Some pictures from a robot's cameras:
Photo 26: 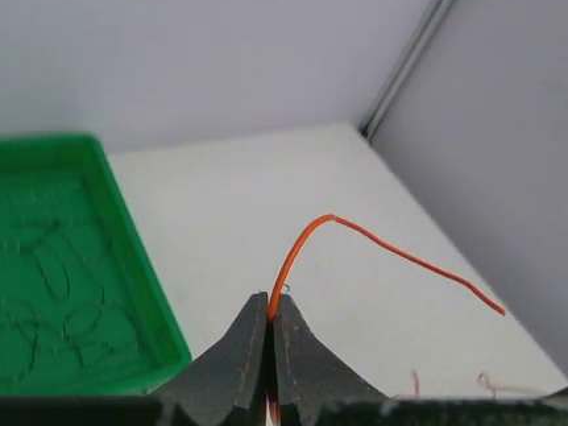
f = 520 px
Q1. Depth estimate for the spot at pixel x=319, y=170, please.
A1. 92.8 cm

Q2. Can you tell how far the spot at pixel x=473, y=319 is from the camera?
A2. 81.1 cm

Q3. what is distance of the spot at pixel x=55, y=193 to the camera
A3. 68.6 cm

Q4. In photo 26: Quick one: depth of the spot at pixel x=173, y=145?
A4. 83.8 cm

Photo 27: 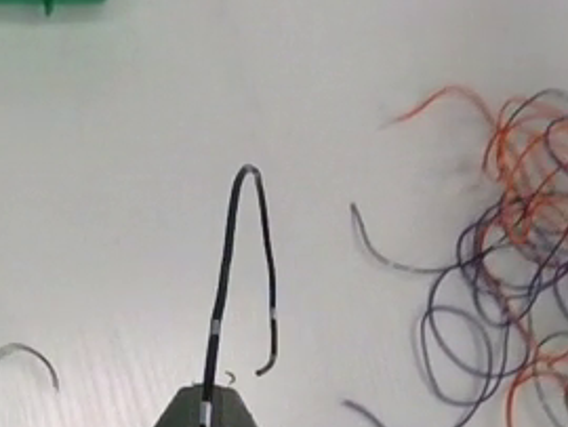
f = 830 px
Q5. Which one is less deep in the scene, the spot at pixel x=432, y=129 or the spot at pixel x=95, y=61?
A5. The spot at pixel x=95, y=61

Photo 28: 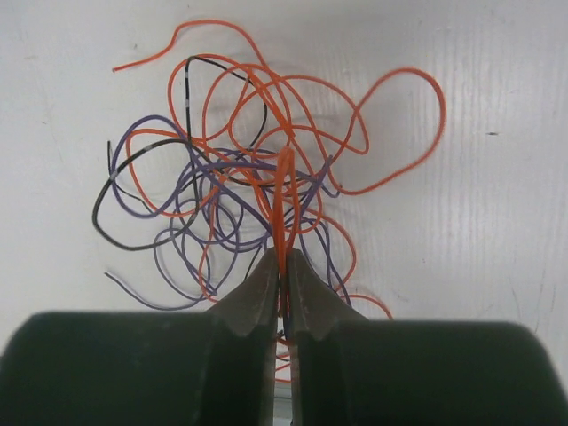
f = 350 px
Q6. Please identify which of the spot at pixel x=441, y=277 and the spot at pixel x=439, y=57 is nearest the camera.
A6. The spot at pixel x=439, y=57

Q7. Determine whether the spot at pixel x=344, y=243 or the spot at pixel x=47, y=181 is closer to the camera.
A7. The spot at pixel x=344, y=243

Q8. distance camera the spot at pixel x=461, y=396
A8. 2.9 cm

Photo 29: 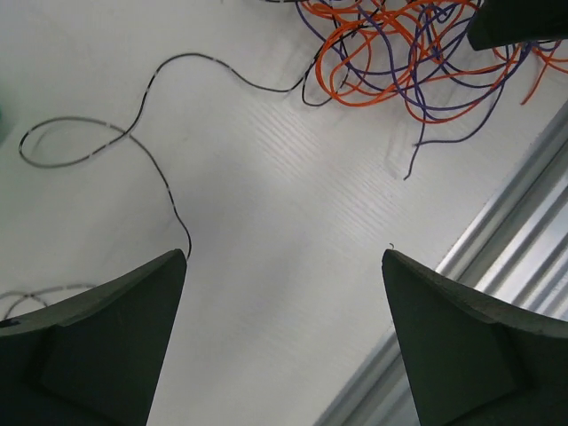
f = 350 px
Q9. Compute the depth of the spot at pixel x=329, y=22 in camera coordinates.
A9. 24.9 cm

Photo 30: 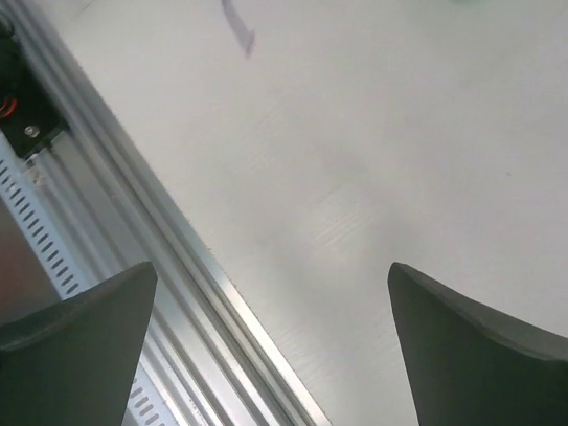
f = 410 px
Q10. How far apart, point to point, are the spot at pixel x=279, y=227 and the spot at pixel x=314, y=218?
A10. 3.4 cm

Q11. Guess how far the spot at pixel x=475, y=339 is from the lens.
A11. 8.6 cm

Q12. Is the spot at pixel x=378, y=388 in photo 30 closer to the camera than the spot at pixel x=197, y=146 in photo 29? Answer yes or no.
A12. No

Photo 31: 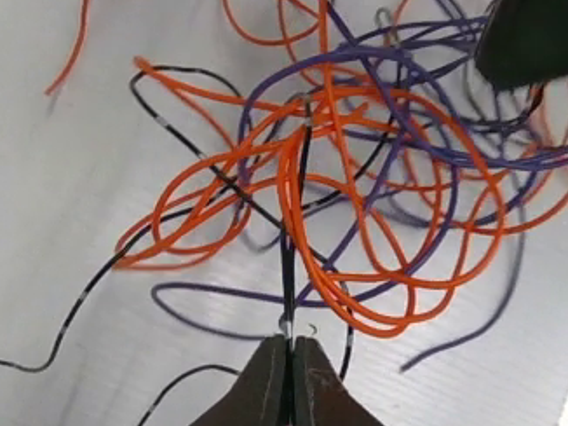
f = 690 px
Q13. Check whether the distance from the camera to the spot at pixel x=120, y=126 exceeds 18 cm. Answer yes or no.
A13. Yes

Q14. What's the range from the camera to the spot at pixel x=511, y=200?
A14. 28.9 cm

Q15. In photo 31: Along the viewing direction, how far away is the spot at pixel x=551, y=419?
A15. 27.6 cm

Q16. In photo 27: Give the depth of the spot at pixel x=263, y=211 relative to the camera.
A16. 43.8 cm

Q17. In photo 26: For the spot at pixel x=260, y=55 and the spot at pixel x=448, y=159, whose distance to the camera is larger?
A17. The spot at pixel x=448, y=159

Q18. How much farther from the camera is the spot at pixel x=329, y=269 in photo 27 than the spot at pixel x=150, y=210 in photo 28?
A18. 18.7 cm

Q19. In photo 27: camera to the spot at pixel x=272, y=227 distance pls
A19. 43.7 cm

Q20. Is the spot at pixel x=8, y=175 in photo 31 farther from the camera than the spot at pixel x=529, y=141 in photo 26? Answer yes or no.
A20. No

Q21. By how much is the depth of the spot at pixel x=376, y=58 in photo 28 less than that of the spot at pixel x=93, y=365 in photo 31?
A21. 5.1 cm

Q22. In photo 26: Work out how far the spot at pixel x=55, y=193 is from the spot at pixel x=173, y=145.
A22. 21.3 cm

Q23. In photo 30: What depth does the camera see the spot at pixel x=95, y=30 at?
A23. 46.0 cm

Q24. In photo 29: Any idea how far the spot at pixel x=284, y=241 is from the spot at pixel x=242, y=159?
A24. 7.1 cm

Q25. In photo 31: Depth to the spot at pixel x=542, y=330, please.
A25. 28.2 cm

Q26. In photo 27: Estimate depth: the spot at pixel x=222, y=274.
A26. 41.5 cm

